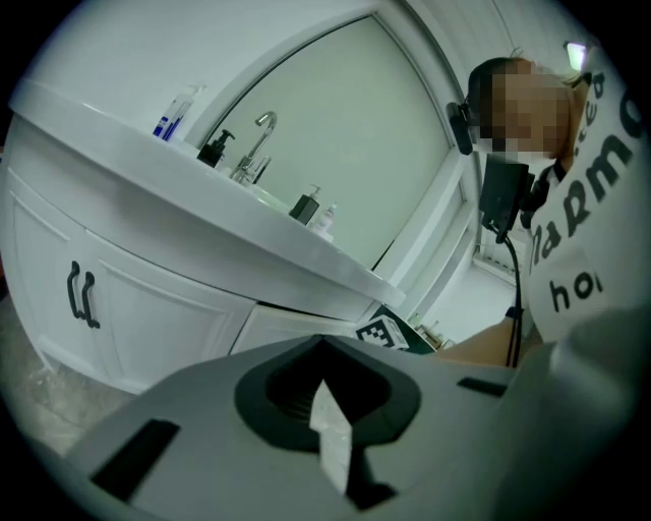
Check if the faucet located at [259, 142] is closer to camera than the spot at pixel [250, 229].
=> no
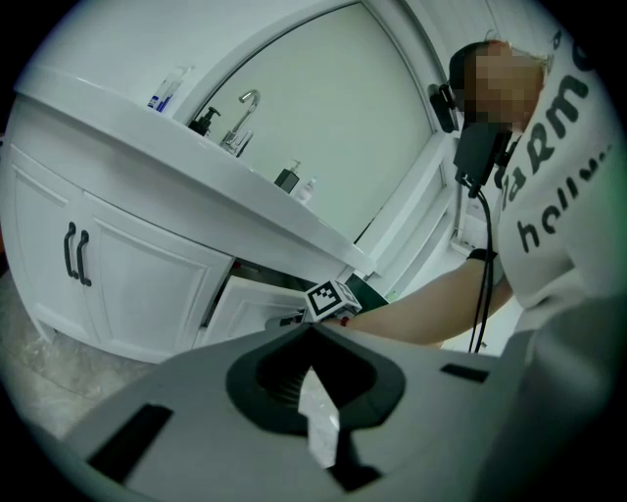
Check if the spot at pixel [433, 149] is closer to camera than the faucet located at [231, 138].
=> no
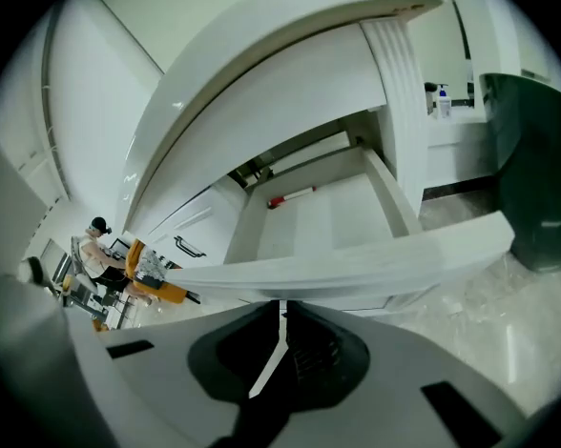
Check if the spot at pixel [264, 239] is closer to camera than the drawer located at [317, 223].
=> no
